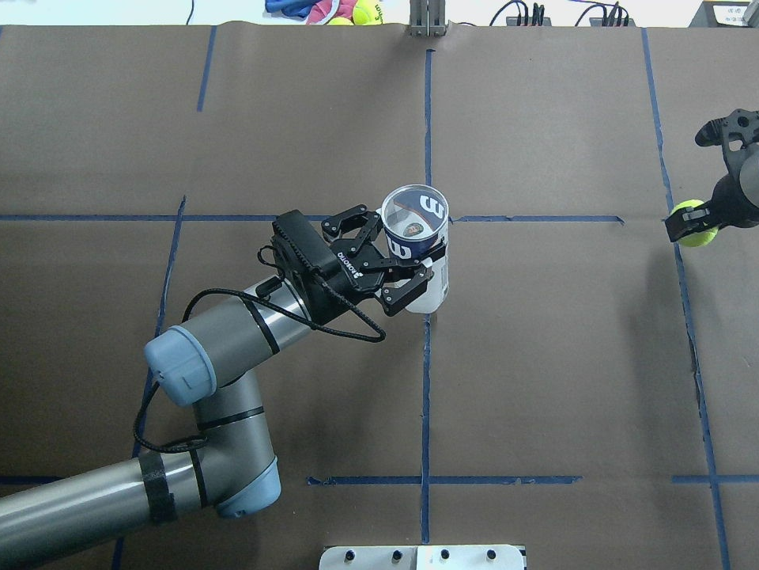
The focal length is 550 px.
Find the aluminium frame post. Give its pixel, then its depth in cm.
(428, 17), 99.2 cm
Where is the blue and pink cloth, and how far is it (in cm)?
(315, 10), 116.9 cm
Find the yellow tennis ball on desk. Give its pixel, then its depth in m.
(364, 12), 1.115 m
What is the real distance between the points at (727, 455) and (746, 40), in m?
0.762
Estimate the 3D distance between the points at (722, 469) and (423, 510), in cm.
41.6
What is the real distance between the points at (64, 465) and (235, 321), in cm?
43.2
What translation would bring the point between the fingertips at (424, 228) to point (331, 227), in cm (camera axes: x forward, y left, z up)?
-2.6, 10.8, -0.2
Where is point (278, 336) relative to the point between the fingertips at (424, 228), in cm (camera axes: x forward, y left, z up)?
-10.7, 14.6, -12.2
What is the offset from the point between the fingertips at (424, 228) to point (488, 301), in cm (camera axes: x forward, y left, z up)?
17.6, -9.3, -9.4
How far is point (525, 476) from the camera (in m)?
0.760
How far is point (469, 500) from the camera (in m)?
0.744
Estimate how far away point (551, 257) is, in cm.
87.6
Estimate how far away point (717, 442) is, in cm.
77.7
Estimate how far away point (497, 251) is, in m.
0.880
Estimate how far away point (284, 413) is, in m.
0.788
